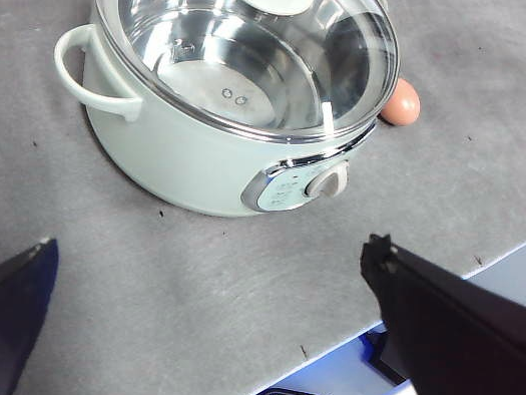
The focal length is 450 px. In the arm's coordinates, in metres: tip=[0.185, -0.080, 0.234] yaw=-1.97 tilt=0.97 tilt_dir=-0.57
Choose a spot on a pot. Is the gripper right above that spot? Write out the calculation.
Pot: at (186, 140)
Going straight down, the gripper lands at: (134, 378)
Gap right in the image: about 0.011 m
Gap up in the image: about 0.125 m
Image right, in the arm's axes = (cos(yaw), sin(yaw)) = (cos(-1.97), sin(-1.97)) = (-0.389, -0.921)
Image up, in the arm's axes = (-sin(yaw), cos(yaw)) = (0.921, -0.389)
Move = gap right * image right + gap up * image up = 0.011 * (-0.389, -0.921) + 0.125 * (0.921, -0.389) = (0.111, -0.059) m
Target = tip + move = (0.185, -0.080) + (0.111, -0.059) = (0.296, -0.139) m
Distance to move = sqrt(0.111^2 + (-0.059)^2) = 0.126 m
Lined up (within 0.02 m)? 0.126 >= 0.02, so no
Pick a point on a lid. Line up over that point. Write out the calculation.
Lid: at (250, 30)
Going straight down, the gripper lands at: (134, 378)
Gap right in the image: about 0.079 m
Gap up in the image: about 0.308 m
Image right, in the arm's axes = (cos(yaw), sin(yaw)) = (cos(-1.97), sin(-1.97)) = (-0.389, -0.921)
Image up, in the arm's axes = (-sin(yaw), cos(yaw)) = (0.921, -0.389)
Move = gap right * image right + gap up * image up = 0.079 * (-0.389, -0.921) + 0.308 * (0.921, -0.389) = (0.253, -0.193) m
Target = tip + move = (0.185, -0.080) + (0.253, -0.193) = (0.438, -0.273) m
Distance to move = sqrt(0.253^2 + (-0.193)^2) = 0.318 m
Lined up to begin with (within 0.02 m)? 0.318 >= 0.02, so no
